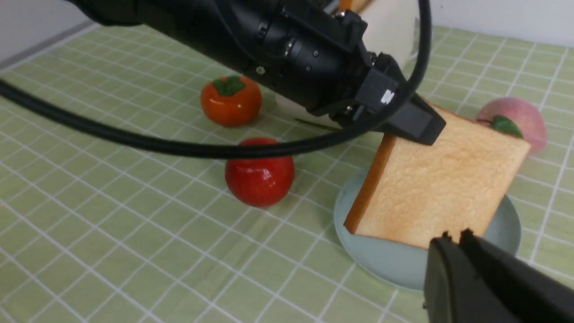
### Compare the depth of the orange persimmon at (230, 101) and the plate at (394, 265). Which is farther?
The orange persimmon

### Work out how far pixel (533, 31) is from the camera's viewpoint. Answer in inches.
27.6 in

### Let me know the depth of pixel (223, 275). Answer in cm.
42.1 cm

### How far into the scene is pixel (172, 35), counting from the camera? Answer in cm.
24.9 cm

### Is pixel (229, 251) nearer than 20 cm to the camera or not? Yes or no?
No

